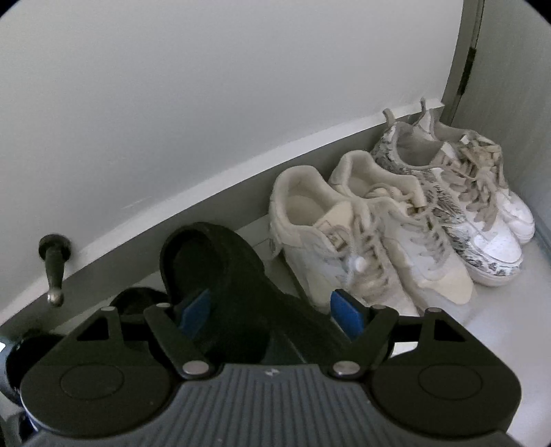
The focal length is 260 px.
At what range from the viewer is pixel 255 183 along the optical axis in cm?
29.3

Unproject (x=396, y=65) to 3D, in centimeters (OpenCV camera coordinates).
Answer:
(16.7, -24.0, 27.7)

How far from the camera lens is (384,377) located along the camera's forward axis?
53 millimetres

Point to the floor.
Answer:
(499, 327)

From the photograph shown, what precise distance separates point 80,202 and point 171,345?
0.686 ft

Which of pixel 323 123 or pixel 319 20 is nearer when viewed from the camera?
pixel 319 20

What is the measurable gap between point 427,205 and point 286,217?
167 millimetres

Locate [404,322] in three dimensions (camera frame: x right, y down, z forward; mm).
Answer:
(44, 31, 79)

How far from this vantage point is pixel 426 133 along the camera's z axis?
0.324 metres

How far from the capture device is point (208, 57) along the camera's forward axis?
16.8 centimetres

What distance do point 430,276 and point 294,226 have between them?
0.537 feet

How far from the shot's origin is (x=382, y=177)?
11.73 inches

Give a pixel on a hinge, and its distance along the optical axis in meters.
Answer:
(465, 69), 0.318 meters

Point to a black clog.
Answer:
(220, 272)

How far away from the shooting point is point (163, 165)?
22.2 cm

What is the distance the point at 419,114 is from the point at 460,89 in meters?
0.149

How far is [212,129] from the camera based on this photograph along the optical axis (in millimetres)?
225

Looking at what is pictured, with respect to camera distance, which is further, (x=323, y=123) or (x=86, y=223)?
(x=323, y=123)

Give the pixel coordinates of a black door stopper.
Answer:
(53,268)

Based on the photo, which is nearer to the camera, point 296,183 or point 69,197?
point 69,197

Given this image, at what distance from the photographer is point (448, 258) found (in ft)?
0.834
